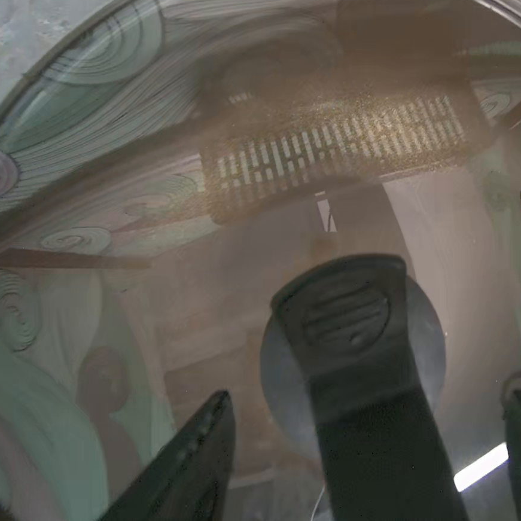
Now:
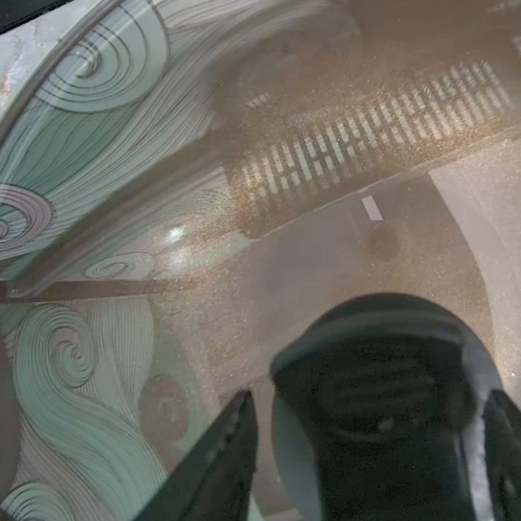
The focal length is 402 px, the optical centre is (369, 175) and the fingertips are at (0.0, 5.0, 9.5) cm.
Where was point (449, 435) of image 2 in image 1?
[401, 341]
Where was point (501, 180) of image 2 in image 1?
[446, 199]
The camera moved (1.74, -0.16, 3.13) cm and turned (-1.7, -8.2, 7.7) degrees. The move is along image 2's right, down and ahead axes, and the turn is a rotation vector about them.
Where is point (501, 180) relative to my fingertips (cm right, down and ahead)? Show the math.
Match in image 1: (446, 199)
Lens distortion: small
Without the rotation = (446, 199) rotated by (1.7, 8.2, -7.7) degrees = (509, 173)
Parallax in x = 509 - 501 = 8 px, too small to triangulate
Depth ~ 22.4 cm
Right of the camera = (x - centre x) * depth / focal length = (501 - 369) * 22.4 / 402 = 7.4 cm
Down from the camera = (y - centre y) * depth / focal length = (180 - 175) * 22.4 / 402 = 0.3 cm
Offset = (right, down, depth) - fingertips = (7.4, 0.3, 22.4) - (0.0, 5.0, 9.5) = (7.4, -4.7, 12.9) cm
Between the fingers? no
